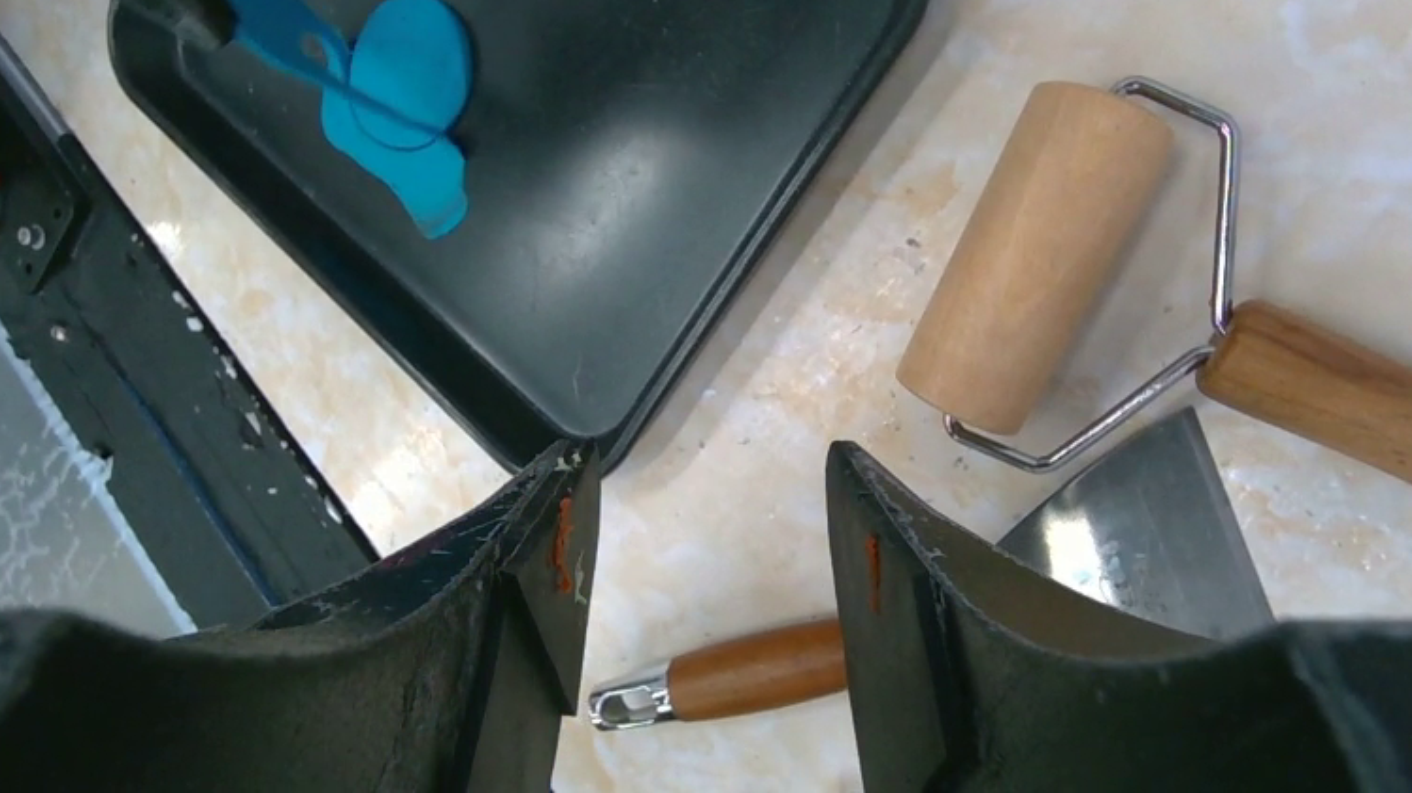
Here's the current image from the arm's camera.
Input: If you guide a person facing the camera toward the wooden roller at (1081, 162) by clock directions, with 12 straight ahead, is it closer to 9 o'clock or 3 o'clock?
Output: 9 o'clock
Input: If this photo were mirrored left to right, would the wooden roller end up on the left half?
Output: Yes
